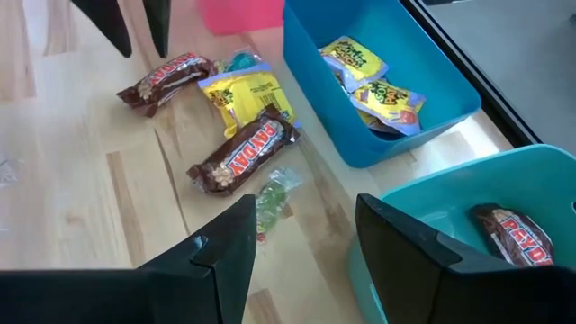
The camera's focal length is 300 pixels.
<question>To bring the dark brown candy bar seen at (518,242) to the middle of the view, should the viewport pan left or right?</question>
<answer>right</answer>
<question>If the yellow candy packet seen at (361,67) and the dark brown candy bar traded places, would the yellow candy packet seen at (361,67) then be on the left or right of the dark brown candy bar in the photo?</question>
<answer>right</answer>
